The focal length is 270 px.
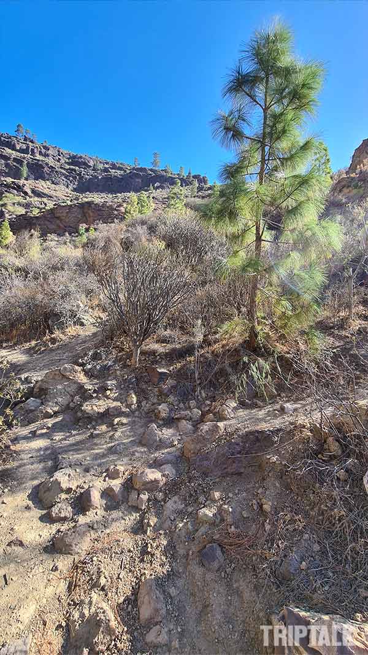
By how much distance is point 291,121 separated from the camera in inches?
118

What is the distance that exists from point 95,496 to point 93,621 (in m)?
0.72

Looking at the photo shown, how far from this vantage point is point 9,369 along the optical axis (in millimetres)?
3846

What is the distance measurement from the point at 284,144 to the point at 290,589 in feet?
12.7

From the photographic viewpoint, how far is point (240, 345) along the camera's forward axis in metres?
3.59

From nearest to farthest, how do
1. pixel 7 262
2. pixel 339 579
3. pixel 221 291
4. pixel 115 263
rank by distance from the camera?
pixel 339 579, pixel 221 291, pixel 115 263, pixel 7 262

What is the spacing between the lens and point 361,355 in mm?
3496

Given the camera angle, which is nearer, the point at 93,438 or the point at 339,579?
the point at 339,579

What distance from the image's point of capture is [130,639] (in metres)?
1.50

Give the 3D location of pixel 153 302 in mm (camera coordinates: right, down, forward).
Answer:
(-399, -322, 3605)

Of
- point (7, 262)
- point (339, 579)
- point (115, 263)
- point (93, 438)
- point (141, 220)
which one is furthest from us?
point (141, 220)

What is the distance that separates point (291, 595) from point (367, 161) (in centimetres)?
1790

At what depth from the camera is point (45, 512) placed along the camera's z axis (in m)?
2.10

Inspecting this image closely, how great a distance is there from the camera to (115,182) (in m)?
56.7

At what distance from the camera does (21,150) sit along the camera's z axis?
211 feet

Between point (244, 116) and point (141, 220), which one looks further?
point (141, 220)

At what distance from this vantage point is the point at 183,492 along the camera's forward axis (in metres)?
2.18

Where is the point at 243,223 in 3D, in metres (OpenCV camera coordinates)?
(0.72, -1.26, 3.32)

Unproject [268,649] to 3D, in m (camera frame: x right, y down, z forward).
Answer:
(0.43, 1.63, 1.39)

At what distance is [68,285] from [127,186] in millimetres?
58445

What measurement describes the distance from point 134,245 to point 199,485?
7.24m

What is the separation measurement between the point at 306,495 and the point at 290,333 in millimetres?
1899

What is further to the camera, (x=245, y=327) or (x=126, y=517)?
(x=245, y=327)
